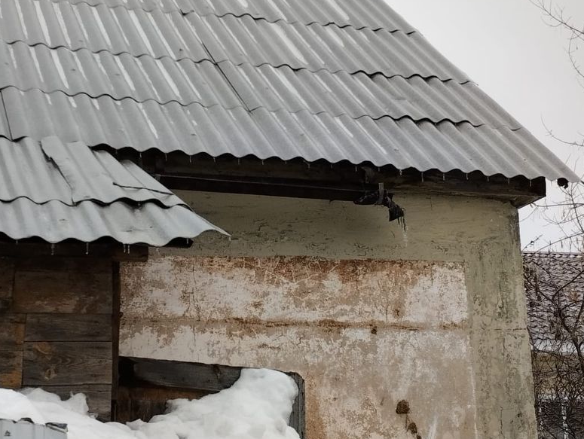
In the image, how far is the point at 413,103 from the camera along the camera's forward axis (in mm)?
7263

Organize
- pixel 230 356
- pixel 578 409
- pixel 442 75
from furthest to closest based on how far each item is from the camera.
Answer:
1. pixel 578 409
2. pixel 442 75
3. pixel 230 356

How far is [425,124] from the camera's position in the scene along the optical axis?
6.94 meters

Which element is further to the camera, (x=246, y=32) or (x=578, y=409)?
(x=578, y=409)

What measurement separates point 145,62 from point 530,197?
2683 millimetres

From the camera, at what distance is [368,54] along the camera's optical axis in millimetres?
7927

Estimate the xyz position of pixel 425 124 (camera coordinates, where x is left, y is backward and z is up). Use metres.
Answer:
(-0.87, -6.94, 0.62)

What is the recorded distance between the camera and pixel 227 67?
7.18m

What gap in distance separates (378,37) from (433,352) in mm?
2778

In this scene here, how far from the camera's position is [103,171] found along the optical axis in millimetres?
5387

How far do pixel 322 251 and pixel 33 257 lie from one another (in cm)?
215

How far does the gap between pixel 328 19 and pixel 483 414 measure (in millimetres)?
3428

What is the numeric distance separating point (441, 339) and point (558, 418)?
5.21 metres

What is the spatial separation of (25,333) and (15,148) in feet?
3.38

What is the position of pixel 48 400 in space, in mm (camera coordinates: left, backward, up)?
(1133, -4876, -847)

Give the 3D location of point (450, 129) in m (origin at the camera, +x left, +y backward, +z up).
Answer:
(-1.04, -6.95, 0.59)

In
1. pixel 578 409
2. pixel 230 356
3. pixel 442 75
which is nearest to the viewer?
pixel 230 356

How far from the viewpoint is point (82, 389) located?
5.01 meters

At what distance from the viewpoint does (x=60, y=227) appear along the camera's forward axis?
15.2ft

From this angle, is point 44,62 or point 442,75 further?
point 442,75

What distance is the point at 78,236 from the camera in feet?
14.9

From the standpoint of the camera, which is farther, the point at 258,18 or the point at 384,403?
the point at 258,18

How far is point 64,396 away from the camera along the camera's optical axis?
498cm
